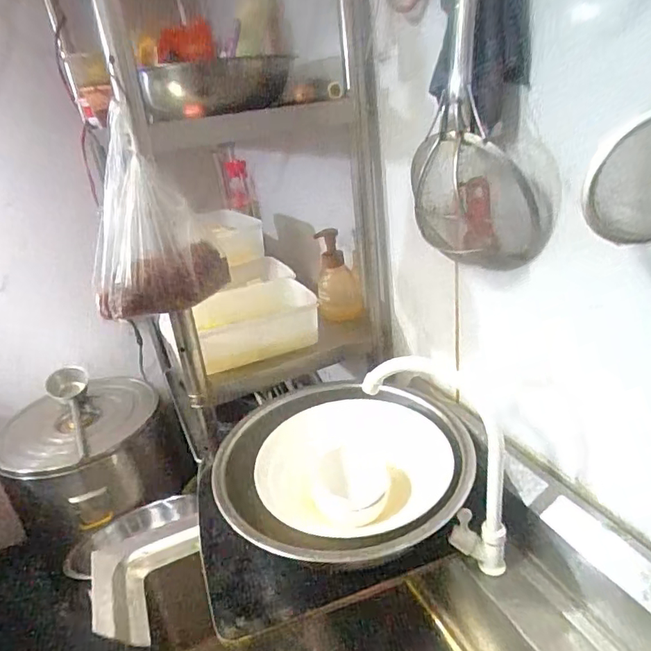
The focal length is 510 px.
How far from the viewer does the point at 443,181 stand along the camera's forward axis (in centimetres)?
59.4

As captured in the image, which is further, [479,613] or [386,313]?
[386,313]

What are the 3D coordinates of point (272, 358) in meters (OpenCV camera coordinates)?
(-0.100, 0.062, 0.958)

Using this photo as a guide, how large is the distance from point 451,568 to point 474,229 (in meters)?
0.56

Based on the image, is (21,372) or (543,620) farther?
(21,372)

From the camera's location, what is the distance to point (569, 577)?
25.38 inches

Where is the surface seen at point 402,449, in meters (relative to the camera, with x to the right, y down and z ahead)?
(0.126, 0.203, 0.832)

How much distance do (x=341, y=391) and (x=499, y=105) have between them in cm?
52.6

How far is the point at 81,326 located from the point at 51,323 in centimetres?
8.6

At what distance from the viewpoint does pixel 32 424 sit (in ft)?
5.13

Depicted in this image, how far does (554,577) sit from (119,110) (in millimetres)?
805

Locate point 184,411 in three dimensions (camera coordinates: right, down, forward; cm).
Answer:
(-46.1, 28.4, 166.7)

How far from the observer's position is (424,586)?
2.760 ft

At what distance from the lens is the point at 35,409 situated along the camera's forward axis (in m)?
1.57

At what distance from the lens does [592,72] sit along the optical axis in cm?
51.4

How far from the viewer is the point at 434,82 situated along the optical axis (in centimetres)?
60.3

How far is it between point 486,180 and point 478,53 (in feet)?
0.53

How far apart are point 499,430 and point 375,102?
1.786ft

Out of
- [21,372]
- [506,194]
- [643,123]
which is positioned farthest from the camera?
[21,372]

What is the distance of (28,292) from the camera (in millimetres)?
1539

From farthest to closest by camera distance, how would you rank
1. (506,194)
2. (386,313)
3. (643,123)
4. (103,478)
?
(103,478), (386,313), (506,194), (643,123)

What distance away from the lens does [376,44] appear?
2.299ft
